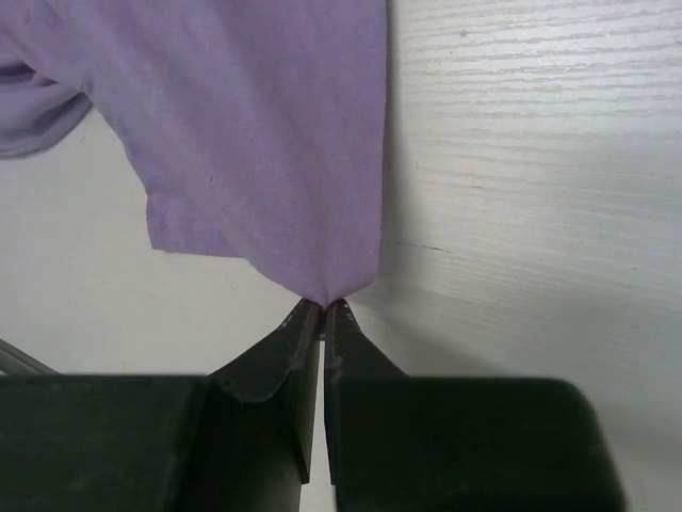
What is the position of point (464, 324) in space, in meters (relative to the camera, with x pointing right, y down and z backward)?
(0.049, 0.025, -0.168)

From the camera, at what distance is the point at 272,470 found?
6.5 centimetres

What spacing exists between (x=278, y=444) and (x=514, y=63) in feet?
0.48

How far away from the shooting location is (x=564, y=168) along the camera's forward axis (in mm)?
143

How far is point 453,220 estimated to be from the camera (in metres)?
0.16

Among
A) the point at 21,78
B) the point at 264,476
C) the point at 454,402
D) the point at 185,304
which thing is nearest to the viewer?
the point at 454,402

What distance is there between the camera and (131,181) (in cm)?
26.0

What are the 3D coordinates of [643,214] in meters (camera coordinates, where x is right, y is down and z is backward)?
(0.098, -0.015, -0.134)

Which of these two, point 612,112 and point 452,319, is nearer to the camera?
point 612,112

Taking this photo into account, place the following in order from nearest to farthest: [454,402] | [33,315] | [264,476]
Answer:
[454,402] < [264,476] < [33,315]

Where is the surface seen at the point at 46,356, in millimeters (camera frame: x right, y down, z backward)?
(-250, 80, -350)

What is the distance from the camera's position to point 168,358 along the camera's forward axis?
0.871 feet

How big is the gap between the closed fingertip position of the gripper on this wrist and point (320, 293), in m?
0.006

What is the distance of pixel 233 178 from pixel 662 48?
0.14 metres

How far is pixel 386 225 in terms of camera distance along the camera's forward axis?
179 millimetres

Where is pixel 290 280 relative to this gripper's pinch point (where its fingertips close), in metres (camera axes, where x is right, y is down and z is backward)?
(-0.012, -0.010, -0.005)

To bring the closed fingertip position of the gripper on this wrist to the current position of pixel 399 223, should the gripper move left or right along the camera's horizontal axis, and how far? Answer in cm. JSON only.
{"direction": "right", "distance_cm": 3.1}

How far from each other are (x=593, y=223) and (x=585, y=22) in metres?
0.07

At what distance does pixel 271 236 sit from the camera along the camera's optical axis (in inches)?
5.92

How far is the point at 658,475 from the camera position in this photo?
141mm

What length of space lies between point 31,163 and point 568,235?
36.9 cm

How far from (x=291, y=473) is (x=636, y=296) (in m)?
0.13

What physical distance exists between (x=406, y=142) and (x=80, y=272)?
10.34 inches

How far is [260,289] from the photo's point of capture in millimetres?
219

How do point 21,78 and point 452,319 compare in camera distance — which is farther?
point 21,78

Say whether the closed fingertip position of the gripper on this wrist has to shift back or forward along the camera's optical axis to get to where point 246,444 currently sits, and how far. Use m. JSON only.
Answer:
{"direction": "back", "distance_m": 0.095}

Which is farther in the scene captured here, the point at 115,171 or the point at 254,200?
the point at 115,171
